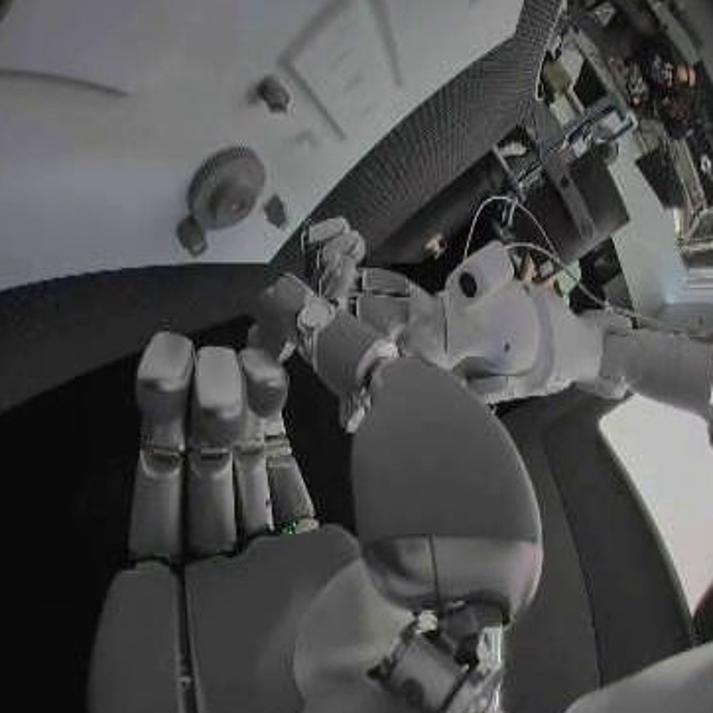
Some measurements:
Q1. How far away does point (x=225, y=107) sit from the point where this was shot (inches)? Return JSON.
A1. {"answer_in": 4.6}

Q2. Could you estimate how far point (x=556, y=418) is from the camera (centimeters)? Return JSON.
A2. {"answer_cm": 220.8}

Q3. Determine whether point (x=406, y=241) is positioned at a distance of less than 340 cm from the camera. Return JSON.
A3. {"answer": true}

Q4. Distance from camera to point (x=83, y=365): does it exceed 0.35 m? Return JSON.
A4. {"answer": false}

